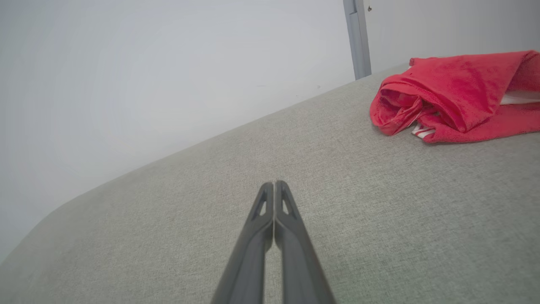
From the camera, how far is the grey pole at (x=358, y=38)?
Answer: I'd say 598 mm.
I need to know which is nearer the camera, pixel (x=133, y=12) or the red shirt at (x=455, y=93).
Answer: It looks like the red shirt at (x=455, y=93) is nearer.
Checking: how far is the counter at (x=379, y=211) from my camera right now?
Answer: Approximately 179 mm.
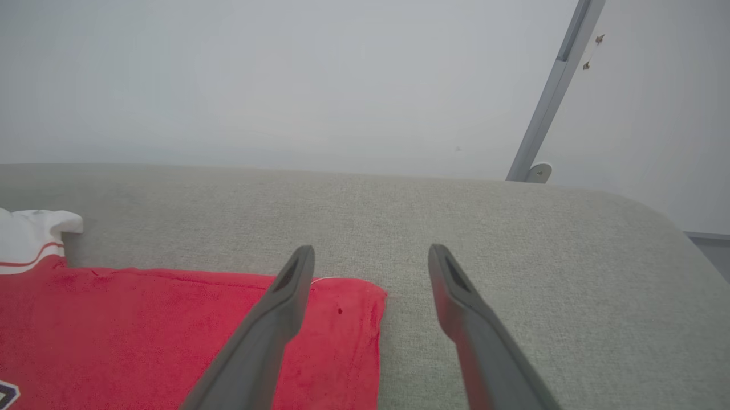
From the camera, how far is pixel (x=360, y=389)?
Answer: I'd say 170 mm.
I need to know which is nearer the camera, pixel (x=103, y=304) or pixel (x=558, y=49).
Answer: It looks like pixel (x=103, y=304) is nearer.
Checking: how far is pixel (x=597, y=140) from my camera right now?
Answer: Approximately 552 mm.
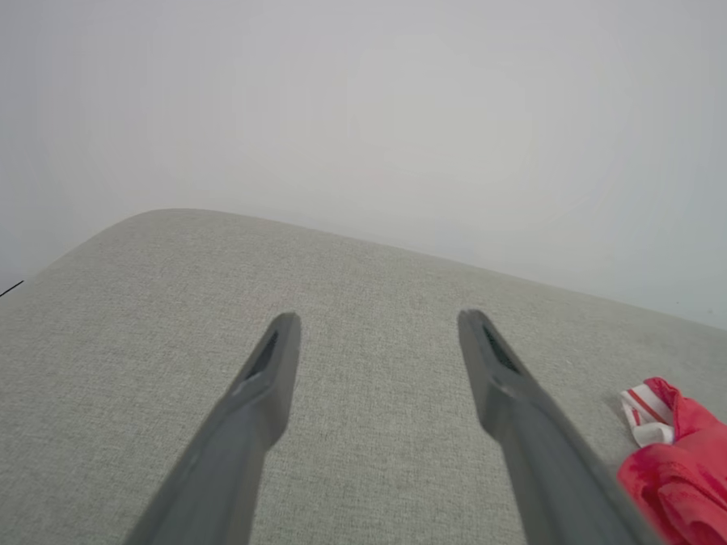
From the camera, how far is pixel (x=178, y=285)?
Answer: I'd say 344 mm.
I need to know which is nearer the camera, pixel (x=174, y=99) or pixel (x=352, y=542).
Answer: It looks like pixel (x=352, y=542) is nearer.
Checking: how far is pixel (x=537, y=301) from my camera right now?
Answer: Approximately 406 mm.
